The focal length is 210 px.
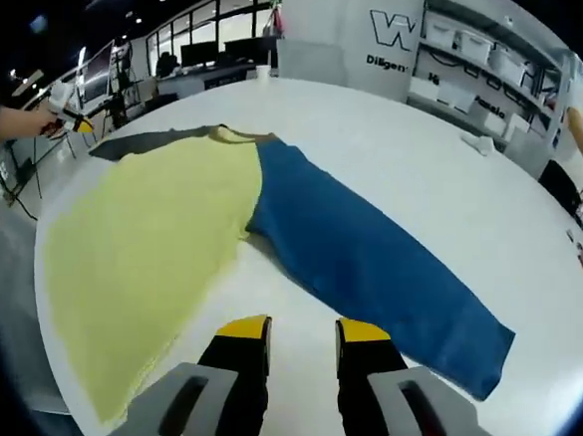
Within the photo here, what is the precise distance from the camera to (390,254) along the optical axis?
7.10 inches

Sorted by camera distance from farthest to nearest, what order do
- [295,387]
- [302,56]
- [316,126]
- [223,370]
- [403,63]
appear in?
1. [403,63]
2. [302,56]
3. [316,126]
4. [295,387]
5. [223,370]

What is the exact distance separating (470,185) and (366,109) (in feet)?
1.27

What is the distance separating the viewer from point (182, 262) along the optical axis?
6.68 inches

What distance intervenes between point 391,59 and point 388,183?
242.3 cm

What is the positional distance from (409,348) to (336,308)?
0.07 m

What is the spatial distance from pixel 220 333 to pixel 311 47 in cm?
140.4

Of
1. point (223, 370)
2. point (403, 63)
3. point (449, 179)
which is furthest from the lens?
point (403, 63)

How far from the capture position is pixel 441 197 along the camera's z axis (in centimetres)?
25.2

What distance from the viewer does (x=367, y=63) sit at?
1829 mm

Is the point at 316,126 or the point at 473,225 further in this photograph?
the point at 316,126

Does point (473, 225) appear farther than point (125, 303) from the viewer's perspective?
Yes

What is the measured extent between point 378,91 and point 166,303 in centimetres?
265.5

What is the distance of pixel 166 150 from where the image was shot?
0.32m

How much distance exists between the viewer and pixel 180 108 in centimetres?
56.3

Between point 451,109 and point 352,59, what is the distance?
1.31 meters

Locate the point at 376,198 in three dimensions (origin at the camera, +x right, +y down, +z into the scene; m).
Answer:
(0.103, -0.024, 0.242)

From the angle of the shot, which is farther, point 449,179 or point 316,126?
point 316,126

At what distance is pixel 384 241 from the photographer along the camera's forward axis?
0.19 metres

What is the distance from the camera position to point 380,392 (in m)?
0.04

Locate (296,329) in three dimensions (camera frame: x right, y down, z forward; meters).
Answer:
(0.003, 0.080, 0.136)

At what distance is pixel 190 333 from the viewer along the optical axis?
0.13 meters

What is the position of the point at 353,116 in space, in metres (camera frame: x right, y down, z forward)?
(0.152, -0.253, 0.466)
